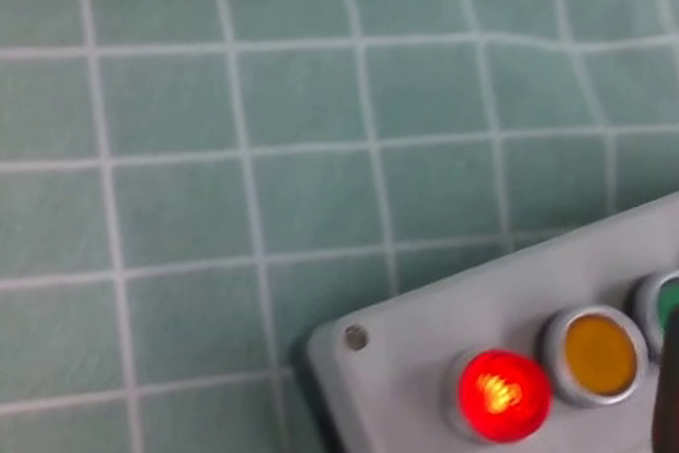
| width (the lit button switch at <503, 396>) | 25 mm |
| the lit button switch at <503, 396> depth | 259 mm |
